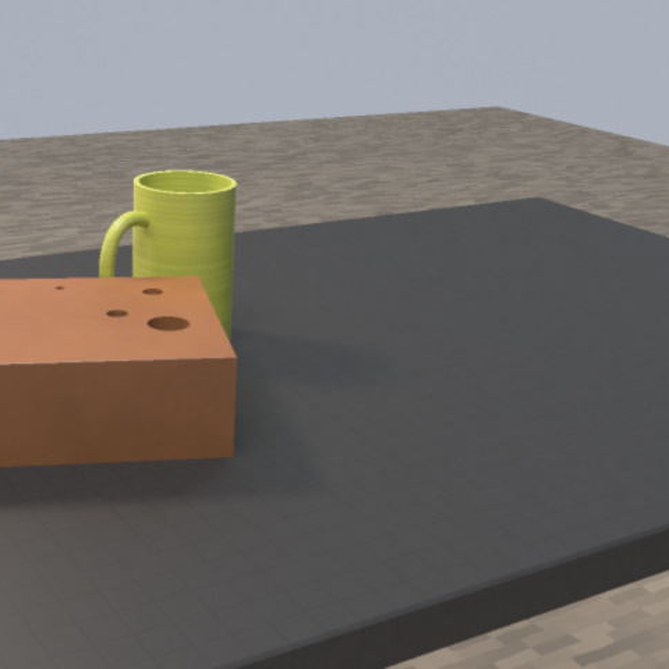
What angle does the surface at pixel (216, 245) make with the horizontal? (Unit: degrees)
90°

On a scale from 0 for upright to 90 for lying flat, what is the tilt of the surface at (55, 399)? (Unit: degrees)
0°

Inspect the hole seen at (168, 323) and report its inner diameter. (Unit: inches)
1.0 inches

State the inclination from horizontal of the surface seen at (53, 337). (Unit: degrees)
0°

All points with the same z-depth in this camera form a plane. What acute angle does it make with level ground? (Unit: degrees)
70°

